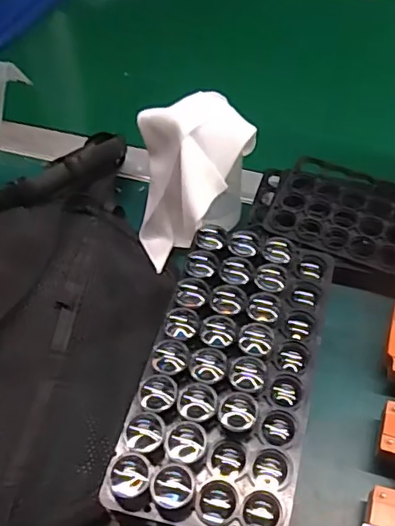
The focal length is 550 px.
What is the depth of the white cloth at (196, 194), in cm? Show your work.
Edge pixels: (159, 107), (161, 272)
Actual size ≈ 13.4 cm
Size in the image = sqrt((161 - 159)^2 + (272 - 107)^2) = 165 px
Depth = focal length * actual size / size in the image = 550 * 13.4 / 165 = 44.7 cm
